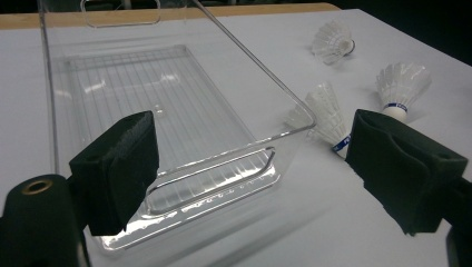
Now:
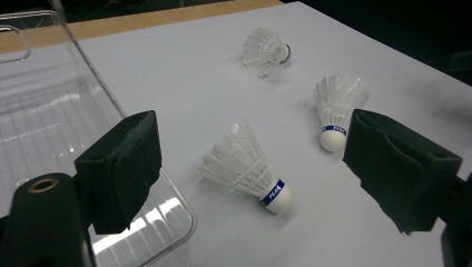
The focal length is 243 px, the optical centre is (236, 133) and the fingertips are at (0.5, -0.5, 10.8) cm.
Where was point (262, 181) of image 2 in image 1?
[337, 130]
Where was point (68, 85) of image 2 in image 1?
[177, 49]
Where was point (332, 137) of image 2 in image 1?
[394, 112]
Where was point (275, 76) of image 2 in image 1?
[339, 65]
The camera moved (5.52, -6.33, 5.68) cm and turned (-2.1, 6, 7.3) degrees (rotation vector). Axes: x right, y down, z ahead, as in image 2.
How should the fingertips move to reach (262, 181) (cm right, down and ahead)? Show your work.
Match in image 1: (337, 130)
Lens distortion: small
With the camera's turn undone = (337, 130) rotated by (2.1, -6, -7.3) degrees = (307, 111)
Disparity in y = 111 - 181 = -70 px
Pixels from centre = 111 - 133 = -22 px
Depth = (focal length * move down - pixels from centre * move ahead) / disparity = (243 * (-6.33) - (-22) * 5.68) / (-70) = (-1538.19 - (-124.96)) / (-70) = -1413.23 / (-70) = 20.2 cm
Right of the camera = (x - centre x) * depth / focal length = (262 - 236) * 20.2 / 243 = 2.2 cm
Down from the camera = (y - centre y) * depth / focal length = (181 - 133) * 20.2 / 243 = 4.0 cm
Offset = (right, down, depth) - fingertips = (2.2, 4.0, 20.2) - (0.5, -0.5, 10.8) = (1.7, 4.5, 9.4) cm
Between the fingers? no
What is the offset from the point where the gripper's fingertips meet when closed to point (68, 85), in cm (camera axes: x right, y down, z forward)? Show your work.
Match in image 1: (177, 49)
Lens distortion: small
With the camera's turn undone = (177, 49) rotated by (2.1, -6, -7.3) degrees = (137, 46)
Disparity in x = 137 - 68 = 69 px
Pixels from centre = 137 - 236 = -99 px
Depth = (focal length * move right - pixels from centre * move ahead) / disparity = (243 * 5.52 - (-99) * 5.68) / 69 = (1341.36 - (-562.32)) / 69 = 1903.68 / 69 = 27.6 cm
Right of the camera: about -19.3 cm
Down from the camera: about -5.6 cm
Offset = (right, down, depth) - fingertips = (-19.3, -5.6, 27.6) - (0.5, -0.5, 10.8) = (-19.8, -5.1, 16.8) cm
Between the fingers? no
